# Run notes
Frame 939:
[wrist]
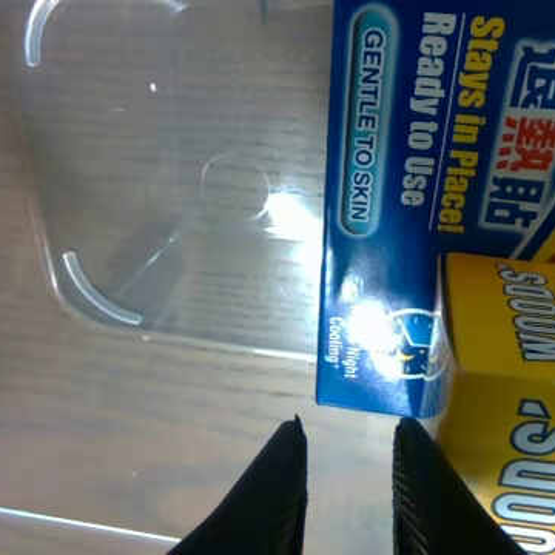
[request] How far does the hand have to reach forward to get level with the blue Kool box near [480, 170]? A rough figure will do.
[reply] Close to 27 mm.
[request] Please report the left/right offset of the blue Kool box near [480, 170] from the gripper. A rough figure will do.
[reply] 26 mm right or so.
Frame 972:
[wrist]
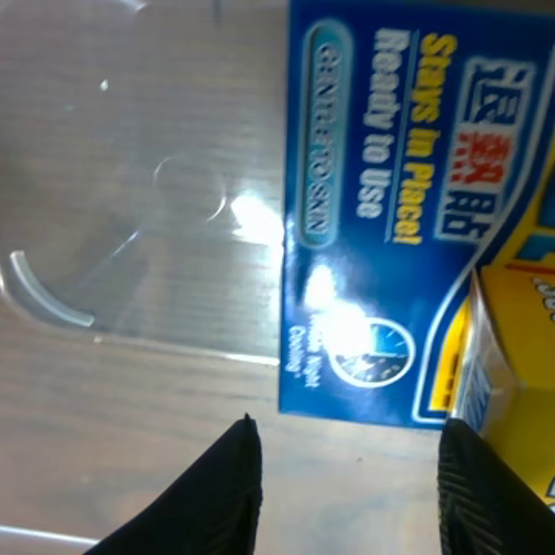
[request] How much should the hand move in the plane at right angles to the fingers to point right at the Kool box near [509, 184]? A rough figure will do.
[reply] Just 32 mm right and 46 mm up.
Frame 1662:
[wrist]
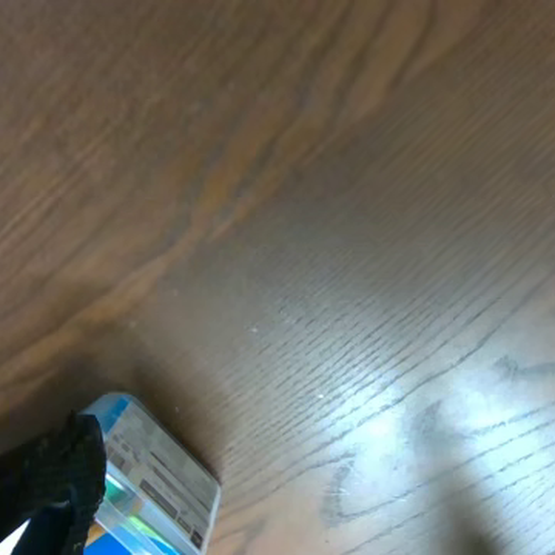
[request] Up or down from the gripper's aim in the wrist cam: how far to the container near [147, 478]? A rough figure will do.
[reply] Move 170 mm down.
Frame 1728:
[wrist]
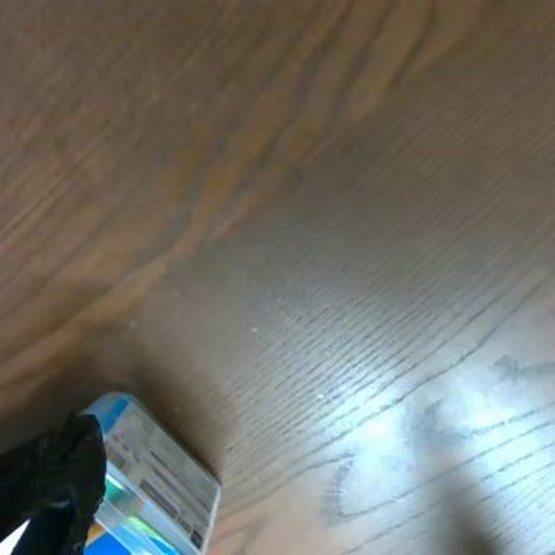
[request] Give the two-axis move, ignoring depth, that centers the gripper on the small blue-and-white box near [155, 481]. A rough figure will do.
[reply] Move the gripper 122 mm left and 174 mm down.
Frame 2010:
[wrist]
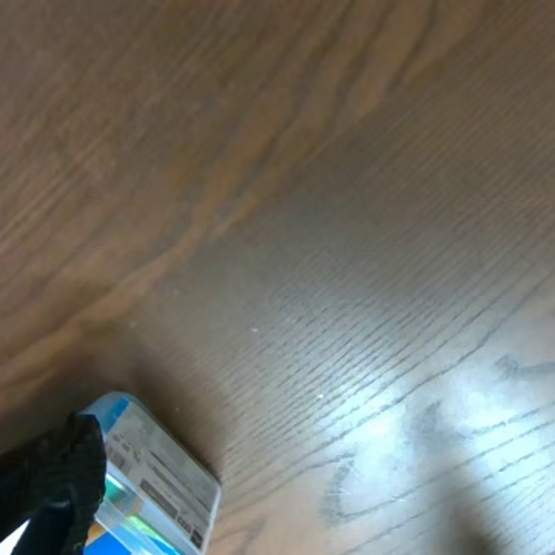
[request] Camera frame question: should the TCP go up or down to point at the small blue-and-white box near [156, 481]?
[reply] I'd say down.
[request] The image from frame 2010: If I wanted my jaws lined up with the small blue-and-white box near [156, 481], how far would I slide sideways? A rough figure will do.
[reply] 122 mm left, roughly.
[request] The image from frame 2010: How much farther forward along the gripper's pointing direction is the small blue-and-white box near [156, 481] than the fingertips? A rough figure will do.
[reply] About 157 mm.
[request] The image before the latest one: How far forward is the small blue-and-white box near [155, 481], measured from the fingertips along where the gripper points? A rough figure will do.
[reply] It's 156 mm.
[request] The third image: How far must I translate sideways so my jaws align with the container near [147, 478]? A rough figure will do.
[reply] It comes to 126 mm left.
